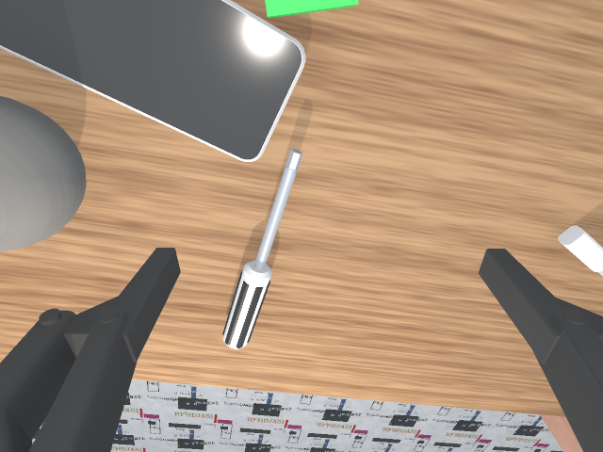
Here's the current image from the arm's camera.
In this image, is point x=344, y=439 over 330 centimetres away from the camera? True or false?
false
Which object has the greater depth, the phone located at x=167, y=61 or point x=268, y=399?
point x=268, y=399
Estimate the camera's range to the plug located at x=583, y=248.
approximately 22.9 centimetres
